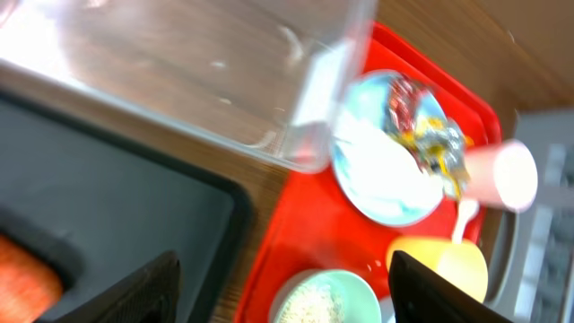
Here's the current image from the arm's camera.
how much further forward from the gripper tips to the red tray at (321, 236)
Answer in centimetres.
The red tray at (321, 236) is 18.7 centimetres ahead.
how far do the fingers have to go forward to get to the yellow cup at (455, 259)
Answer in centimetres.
14.8 centimetres along the approach axis.
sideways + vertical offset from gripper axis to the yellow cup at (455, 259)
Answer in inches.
It's 6.7 inches to the right and 5.6 inches down in the gripper's frame.
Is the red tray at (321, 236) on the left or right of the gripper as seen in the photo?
Hmm, right.
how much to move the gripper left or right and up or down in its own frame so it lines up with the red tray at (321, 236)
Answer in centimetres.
In the tool frame, pointing the fingers straight at the red tray at (321, 236) calls for a shift of 3.9 centimetres to the right and 14.6 centimetres down.
